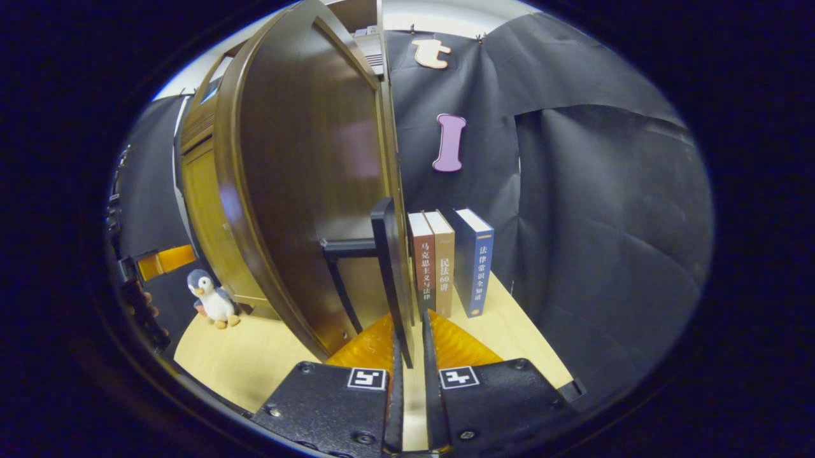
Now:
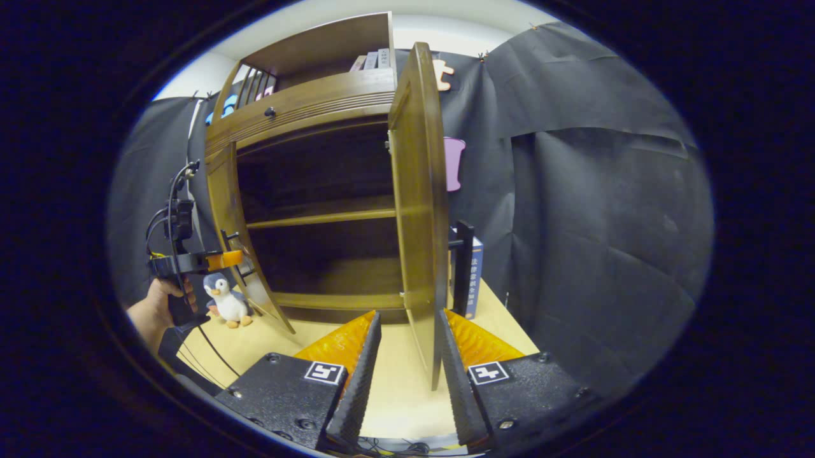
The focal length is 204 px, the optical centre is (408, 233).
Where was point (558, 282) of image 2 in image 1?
[570, 272]
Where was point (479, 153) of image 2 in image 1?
[481, 132]
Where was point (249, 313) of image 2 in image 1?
[236, 311]
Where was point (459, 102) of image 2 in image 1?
[457, 80]
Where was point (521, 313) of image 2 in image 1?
[528, 303]
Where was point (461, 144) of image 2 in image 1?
[461, 121]
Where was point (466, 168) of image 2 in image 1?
[467, 148]
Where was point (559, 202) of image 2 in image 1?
[572, 184]
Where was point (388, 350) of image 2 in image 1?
hidden
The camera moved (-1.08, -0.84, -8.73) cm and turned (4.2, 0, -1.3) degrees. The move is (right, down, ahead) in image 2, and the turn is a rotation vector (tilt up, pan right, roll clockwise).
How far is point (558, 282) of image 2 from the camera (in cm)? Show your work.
In image 1: (570, 272)
Lens distortion: too large to triangulate
Depth by eye ~ 63.7 cm
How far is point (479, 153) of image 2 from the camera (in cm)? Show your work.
In image 1: (481, 132)
Lens distortion: too large to triangulate
Depth by eye ~ 102.3 cm
